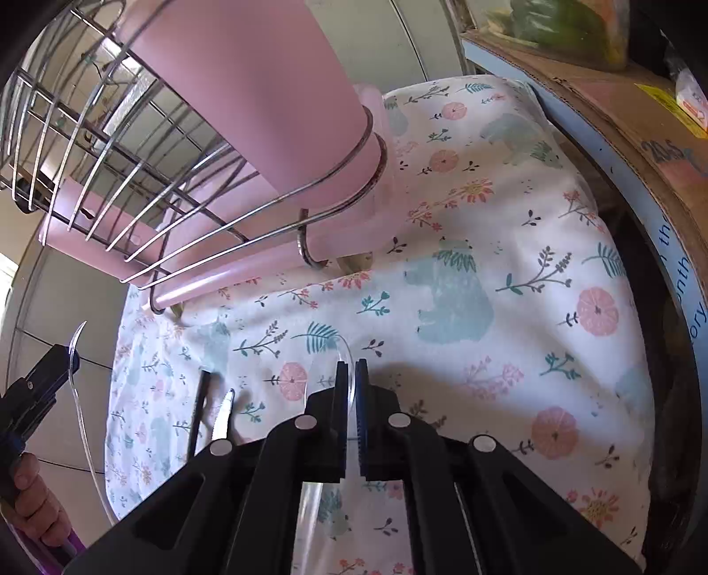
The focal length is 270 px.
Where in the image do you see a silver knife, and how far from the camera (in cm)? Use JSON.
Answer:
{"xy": [221, 416], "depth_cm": 15.4}

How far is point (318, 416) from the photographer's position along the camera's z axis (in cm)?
8.6

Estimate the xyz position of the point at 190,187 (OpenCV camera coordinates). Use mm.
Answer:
(-170, -119, 232)

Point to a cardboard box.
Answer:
(620, 89)

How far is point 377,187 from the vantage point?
0.12 meters

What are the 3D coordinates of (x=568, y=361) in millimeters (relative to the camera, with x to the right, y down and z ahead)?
(89, 25, 84)

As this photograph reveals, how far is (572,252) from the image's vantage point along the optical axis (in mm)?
98

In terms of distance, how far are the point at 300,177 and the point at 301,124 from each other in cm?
2.7

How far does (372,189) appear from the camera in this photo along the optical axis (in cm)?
12.3

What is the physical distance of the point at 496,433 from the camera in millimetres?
91

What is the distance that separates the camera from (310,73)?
0.07 m

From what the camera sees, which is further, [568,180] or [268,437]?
[568,180]

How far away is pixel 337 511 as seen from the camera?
0.10m

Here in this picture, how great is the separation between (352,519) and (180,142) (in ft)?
3.56

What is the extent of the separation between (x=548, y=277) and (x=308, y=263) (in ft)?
0.40

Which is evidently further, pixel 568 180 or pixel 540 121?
pixel 540 121

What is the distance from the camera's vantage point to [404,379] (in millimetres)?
121

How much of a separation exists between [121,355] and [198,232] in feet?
0.80

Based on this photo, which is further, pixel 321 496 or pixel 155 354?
pixel 155 354

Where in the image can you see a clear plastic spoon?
[351,383]

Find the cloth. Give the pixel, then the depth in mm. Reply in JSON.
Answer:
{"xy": [487, 248], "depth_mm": 127}

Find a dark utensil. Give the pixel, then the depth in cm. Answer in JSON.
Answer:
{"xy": [197, 412], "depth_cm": 16.3}
